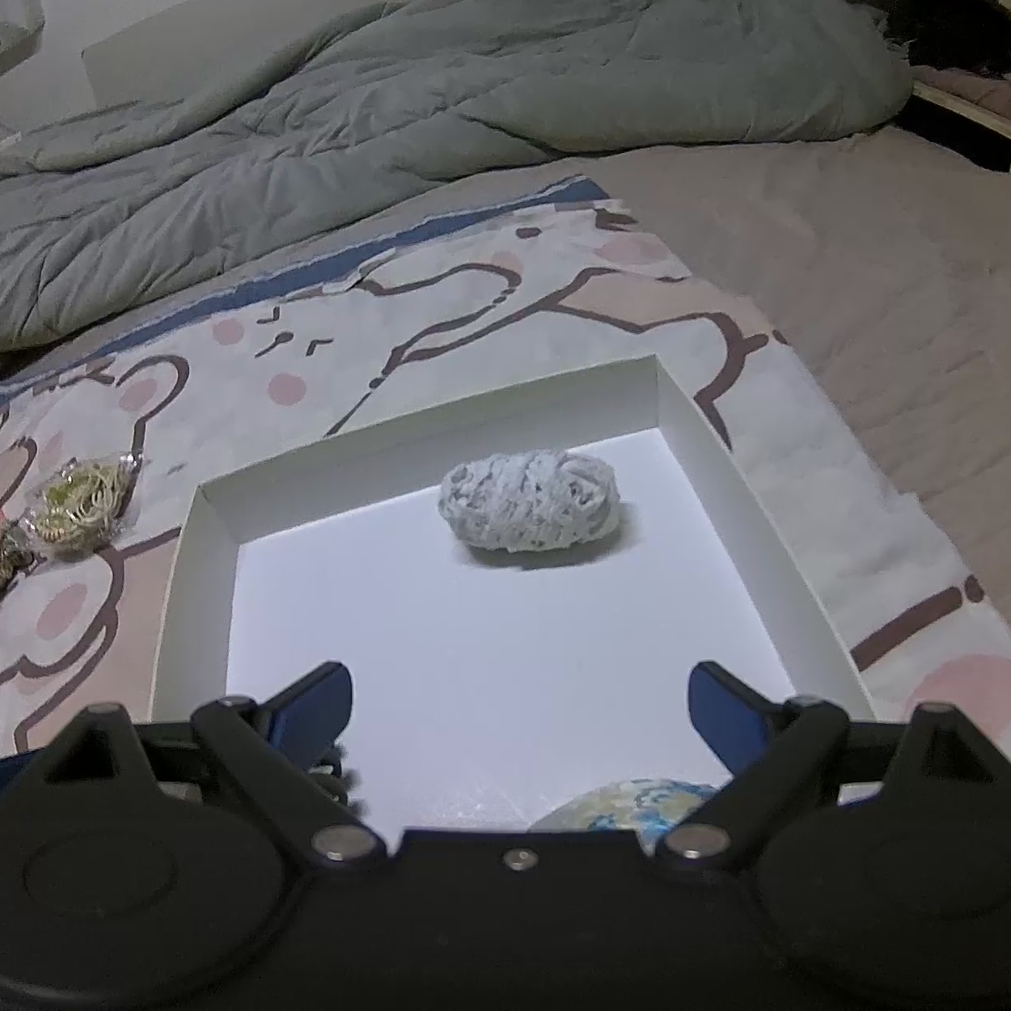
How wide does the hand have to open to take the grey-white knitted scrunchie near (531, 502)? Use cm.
About 4.6 centimetres.
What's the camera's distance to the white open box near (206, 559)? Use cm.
29.3 centimetres.
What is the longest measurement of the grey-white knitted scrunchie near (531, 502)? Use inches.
Probably 3.3 inches.
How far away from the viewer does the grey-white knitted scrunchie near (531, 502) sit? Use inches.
Looks like 10.5 inches.
